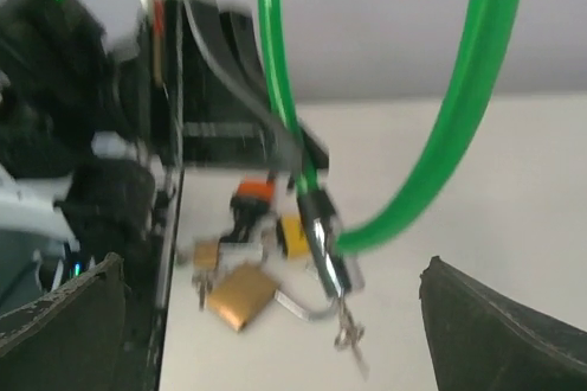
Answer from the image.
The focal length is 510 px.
### how much to nudge the hand left or right for the lock at <243, 294>
Report lengths in centimetres. Just the number. Positive means left.
3.6

### How far does the TCP still need to travel forward to reach the level of the lock at <243, 294>? Report lengths in centimetres. Just the number.
18.7

